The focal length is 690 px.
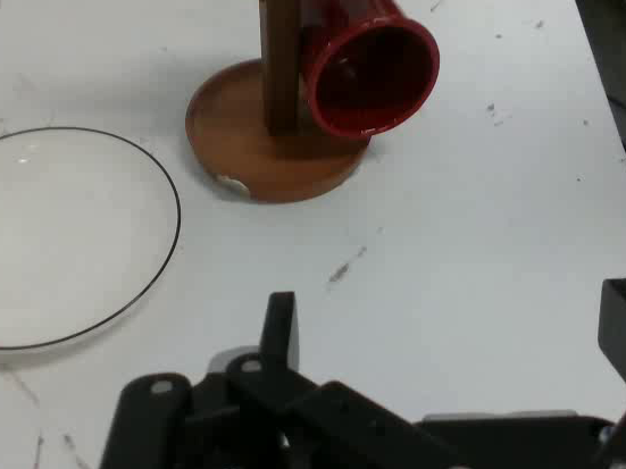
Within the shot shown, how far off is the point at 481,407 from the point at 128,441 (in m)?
0.353

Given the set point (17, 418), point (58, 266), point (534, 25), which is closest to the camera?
point (17, 418)

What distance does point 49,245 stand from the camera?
479 mm

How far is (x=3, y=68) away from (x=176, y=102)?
148 millimetres

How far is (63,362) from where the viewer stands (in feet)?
1.429

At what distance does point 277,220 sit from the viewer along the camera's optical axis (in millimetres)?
506

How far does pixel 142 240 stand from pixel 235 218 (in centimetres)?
6.7

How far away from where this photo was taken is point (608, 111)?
59.0cm

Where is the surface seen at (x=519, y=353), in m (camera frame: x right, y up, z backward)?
(0.137, -0.079, -0.455)

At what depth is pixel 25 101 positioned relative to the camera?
56.1cm

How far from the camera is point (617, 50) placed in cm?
144.1

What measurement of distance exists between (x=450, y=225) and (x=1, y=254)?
315 mm

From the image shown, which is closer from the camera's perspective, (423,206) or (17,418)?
(17,418)

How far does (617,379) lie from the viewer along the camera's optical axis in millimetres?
447

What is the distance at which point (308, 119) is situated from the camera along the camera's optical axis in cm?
53.8

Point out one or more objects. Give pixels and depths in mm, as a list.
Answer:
- plate (71,233): 486 mm
- red mug (367,57): 538 mm

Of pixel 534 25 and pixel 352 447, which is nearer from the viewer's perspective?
pixel 352 447

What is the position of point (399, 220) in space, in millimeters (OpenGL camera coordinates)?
(65, 10, -512)
